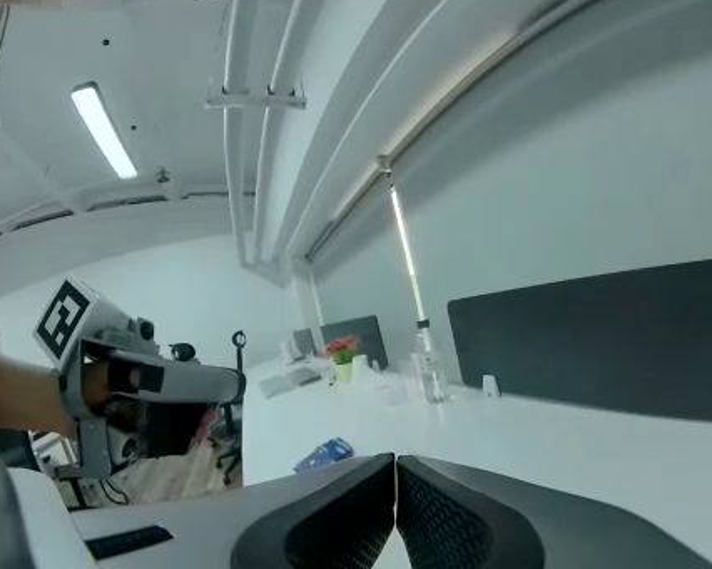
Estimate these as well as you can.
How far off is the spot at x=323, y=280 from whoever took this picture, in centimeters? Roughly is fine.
I'd estimate 255cm.
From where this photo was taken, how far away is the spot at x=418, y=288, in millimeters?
1204mm or so.
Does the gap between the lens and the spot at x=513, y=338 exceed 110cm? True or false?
False
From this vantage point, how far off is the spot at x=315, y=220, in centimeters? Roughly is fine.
203cm, roughly.
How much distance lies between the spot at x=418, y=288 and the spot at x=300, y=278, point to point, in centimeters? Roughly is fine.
roughly 189cm
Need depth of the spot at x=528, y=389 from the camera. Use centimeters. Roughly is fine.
Roughly 42cm.
